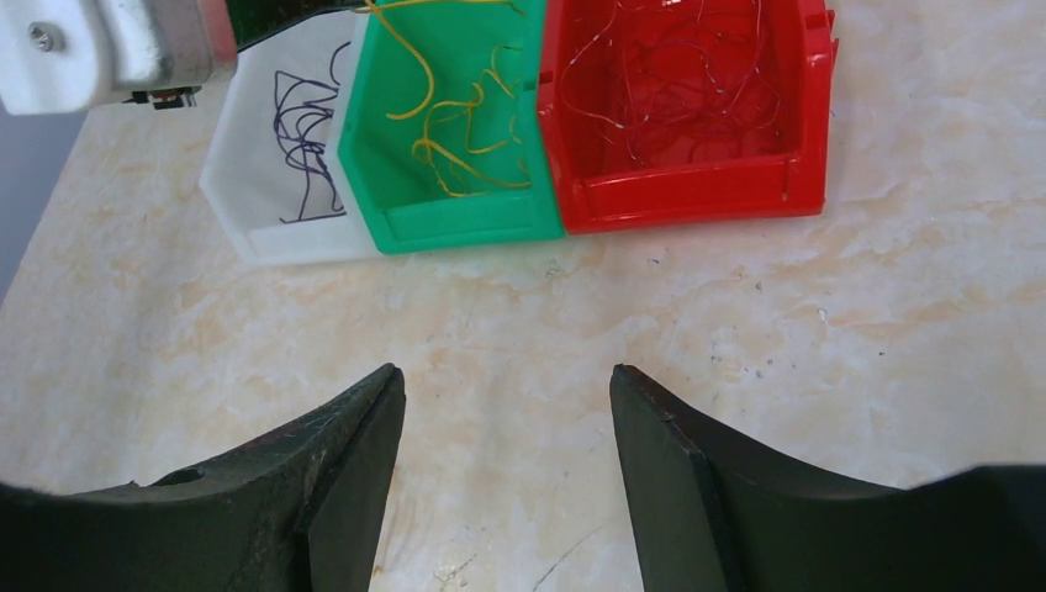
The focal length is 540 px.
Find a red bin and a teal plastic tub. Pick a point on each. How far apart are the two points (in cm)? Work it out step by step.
Red bin: pixel (685, 83), depth ≈ 30.9 cm
Teal plastic tub: pixel (420, 221), depth ≈ 30.8 cm
Offset across the image ≈ 17.3 cm
Depth offset = 30.9 - 30.8 = 0.1 cm
Straight-line distance = √(offset across the image² + depth offset²) = √(17.3² + 0.1²) = 17.3 cm
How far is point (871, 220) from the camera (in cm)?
24.8
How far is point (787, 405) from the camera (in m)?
0.24
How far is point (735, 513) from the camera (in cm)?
6.6
